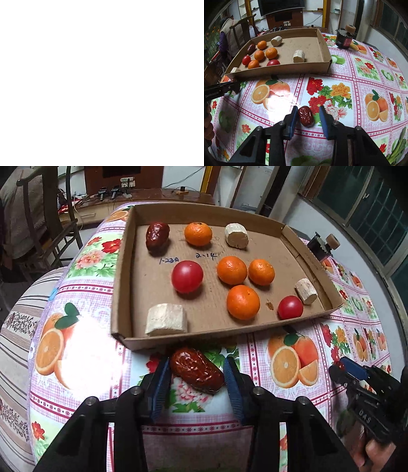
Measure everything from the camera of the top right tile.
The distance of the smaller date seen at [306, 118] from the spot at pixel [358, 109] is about 0.101 m.
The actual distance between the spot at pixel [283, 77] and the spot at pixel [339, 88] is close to 0.120 m.
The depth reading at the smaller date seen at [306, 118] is 0.105 m.
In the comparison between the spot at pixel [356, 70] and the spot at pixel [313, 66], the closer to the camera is the spot at pixel [313, 66].
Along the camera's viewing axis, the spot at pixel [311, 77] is 0.164 m out.
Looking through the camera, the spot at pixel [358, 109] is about 0.123 m away.
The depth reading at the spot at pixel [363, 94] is 0.139 m.
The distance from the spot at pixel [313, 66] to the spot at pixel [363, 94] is 0.125 m.
